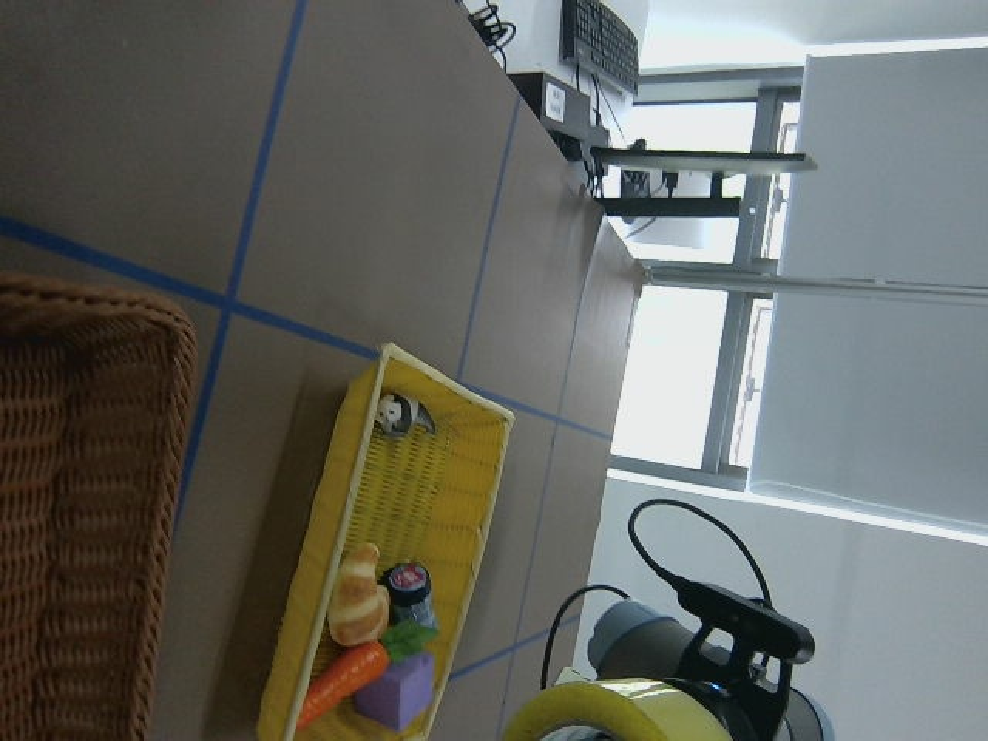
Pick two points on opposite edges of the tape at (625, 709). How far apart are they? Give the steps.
True size ≈ 8.4 cm
Edges: (521, 710), (706, 710)
Size in the image = 706 − 521 = 185 px
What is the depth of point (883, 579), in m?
2.194
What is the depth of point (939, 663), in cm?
211.3
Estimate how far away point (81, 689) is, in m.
0.432
